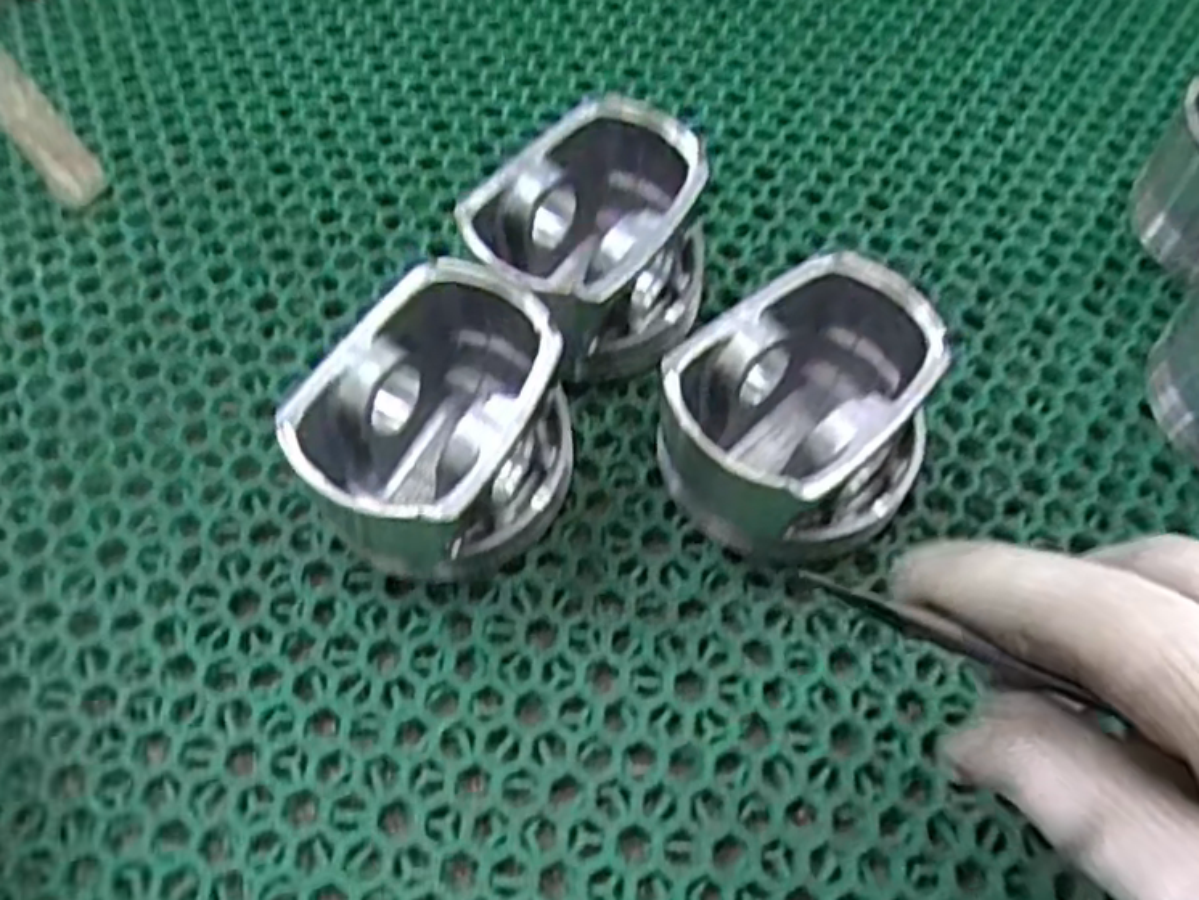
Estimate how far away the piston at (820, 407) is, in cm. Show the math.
Opposite edges: (814, 257), (814, 562)
Real span ≈ 8.6 cm
Apparent span = 562 - 257 = 305 px
Focal length ≈ 1000 px
Depth = focal length * real span / apparent span = 1000 * 8.6 / 305 = 28.2 cm
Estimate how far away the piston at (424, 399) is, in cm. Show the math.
Opposite edges: (549, 314), (333, 531)
Real span ≈ 8.6 cm
Apparent span = sqrt((549 - 333)^2 + (531 - 314)^2) = 306 px
Depth = focal length * real span / apparent span = 1000 * 8.6 / 306 = 28.1 cm
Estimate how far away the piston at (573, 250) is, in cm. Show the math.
Opposite edges: (539, 135), (689, 332)
Real span ≈ 7.8 cm
Apparent span = sqrt((689 - 539)^2 + (332 - 135)^2) = 248 px
Depth = focal length * real span / apparent span = 1000 * 7.8 / 248 = 31.5 cm
